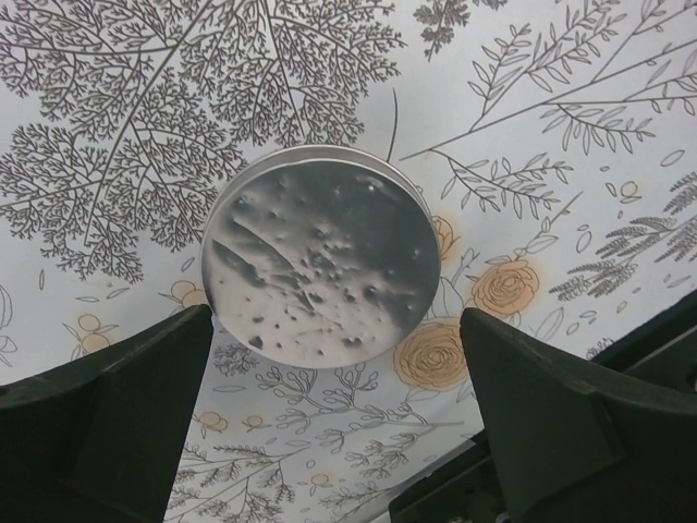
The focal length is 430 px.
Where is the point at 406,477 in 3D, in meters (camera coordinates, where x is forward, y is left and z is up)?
(0.228, -0.036, -0.114)

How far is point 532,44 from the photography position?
0.128 meters

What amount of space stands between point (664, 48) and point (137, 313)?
203 mm

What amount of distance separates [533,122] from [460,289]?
0.066 m

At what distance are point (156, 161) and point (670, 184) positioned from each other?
0.593ft

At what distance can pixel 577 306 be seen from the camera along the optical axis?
7.01 inches

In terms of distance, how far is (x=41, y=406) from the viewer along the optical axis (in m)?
0.066

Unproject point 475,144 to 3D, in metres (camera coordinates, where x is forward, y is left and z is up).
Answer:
(0.142, -0.045, 0.040)

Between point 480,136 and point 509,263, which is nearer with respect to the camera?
point 480,136

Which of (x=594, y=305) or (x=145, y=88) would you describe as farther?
(x=594, y=305)

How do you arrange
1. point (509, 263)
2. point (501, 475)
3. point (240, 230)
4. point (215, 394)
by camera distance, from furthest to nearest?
point (215, 394)
point (509, 263)
point (240, 230)
point (501, 475)

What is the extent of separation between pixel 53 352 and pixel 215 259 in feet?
0.294

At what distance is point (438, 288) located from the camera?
16.9cm

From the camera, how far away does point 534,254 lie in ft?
0.539

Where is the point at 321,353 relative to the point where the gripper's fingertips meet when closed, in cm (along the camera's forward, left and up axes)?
(1.7, 0.6, -1.6)

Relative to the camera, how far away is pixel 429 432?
210mm

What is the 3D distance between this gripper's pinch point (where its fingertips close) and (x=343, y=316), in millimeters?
9

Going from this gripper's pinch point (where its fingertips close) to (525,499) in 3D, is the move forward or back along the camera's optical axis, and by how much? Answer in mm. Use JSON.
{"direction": "back", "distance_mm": 50}

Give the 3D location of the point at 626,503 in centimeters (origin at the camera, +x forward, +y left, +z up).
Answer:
(6.7, -4.6, -3.8)

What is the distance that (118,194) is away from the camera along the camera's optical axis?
0.143 m

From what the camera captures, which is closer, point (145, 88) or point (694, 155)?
point (145, 88)

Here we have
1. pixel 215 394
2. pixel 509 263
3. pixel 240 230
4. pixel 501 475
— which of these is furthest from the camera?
pixel 215 394

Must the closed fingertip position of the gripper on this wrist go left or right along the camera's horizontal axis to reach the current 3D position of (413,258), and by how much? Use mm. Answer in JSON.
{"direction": "right", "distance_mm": 27}

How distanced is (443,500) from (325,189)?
19.3 cm

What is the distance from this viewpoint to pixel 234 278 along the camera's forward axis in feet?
0.484

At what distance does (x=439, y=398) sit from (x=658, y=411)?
5.70 inches

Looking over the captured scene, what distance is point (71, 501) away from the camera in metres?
0.074
